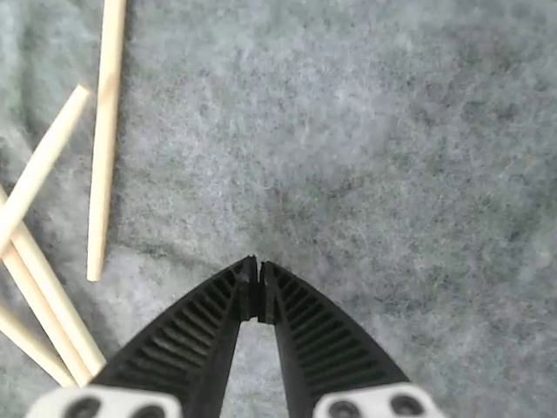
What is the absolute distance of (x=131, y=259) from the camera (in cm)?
12.9

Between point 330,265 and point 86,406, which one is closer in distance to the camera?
point 86,406

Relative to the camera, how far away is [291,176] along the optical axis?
4.79 inches

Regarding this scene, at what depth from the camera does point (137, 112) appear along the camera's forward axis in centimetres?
12.2

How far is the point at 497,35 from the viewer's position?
111mm

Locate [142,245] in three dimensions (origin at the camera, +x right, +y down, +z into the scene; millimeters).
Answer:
(-47, 11, 128)

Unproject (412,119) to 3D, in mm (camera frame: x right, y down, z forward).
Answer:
(37, -27, 116)

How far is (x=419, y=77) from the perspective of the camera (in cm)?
11.4

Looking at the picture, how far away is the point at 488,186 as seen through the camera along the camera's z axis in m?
0.117

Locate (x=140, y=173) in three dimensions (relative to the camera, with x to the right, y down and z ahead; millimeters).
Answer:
(-47, -12, 125)

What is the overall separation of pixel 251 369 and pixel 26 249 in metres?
0.082

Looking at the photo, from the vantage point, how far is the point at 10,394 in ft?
0.455

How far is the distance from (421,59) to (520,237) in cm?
6.0

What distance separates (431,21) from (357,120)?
34 mm

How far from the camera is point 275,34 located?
0.380 ft

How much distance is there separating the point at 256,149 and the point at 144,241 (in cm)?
4.8

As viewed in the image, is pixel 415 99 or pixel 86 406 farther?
pixel 415 99

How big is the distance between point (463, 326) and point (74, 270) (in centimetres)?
12.7

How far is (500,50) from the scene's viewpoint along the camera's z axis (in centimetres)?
11.1

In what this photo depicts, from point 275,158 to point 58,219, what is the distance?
7.4 centimetres
